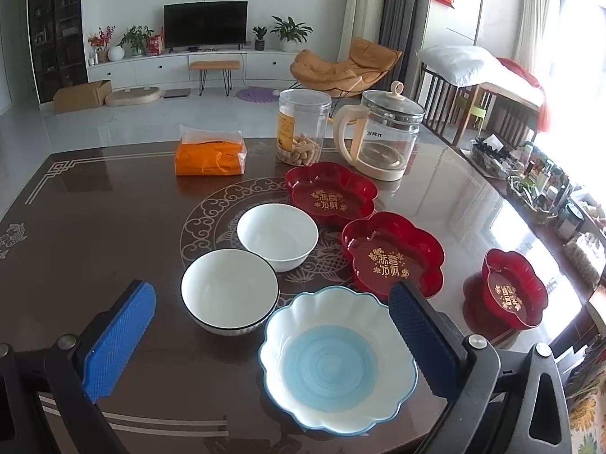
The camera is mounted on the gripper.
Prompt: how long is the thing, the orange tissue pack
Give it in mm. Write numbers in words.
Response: One hundred forty-seven millimetres.

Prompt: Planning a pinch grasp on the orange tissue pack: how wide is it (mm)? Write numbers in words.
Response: Ninety-three millimetres.

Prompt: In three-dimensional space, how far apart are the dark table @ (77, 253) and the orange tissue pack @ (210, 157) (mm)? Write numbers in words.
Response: Three hundred nineteen millimetres.

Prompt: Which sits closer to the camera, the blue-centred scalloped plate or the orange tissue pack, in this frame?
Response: The blue-centred scalloped plate.

